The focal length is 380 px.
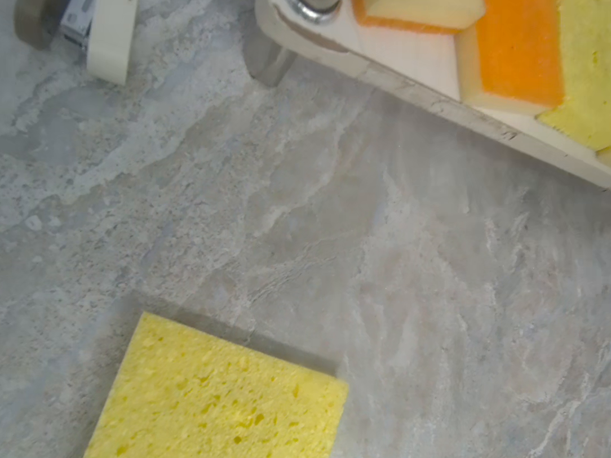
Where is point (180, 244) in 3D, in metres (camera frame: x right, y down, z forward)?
(-0.065, 0.009, 0.205)

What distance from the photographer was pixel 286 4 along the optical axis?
0.577 feet

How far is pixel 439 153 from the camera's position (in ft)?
0.98

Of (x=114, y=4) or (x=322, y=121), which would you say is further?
(x=322, y=121)

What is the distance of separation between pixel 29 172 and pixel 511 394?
1.171ft

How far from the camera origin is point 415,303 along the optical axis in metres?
0.27

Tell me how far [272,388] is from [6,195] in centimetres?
14.7

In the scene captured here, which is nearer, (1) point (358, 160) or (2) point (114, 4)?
(2) point (114, 4)

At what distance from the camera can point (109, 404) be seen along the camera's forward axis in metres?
0.17

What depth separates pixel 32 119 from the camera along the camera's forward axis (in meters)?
0.19

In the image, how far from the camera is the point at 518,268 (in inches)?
12.74

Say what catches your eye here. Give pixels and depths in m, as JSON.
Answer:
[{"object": "small stapler", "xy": [92, 10], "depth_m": 0.184}]

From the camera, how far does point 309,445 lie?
0.20 m

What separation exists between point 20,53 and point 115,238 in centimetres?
8.5

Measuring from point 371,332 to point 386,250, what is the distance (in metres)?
0.05

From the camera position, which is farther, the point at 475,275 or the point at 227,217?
the point at 475,275

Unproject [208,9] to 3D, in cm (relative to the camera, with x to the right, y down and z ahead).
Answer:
(-5.3, -11.2, 23.3)

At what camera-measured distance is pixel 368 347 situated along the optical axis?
0.24 metres
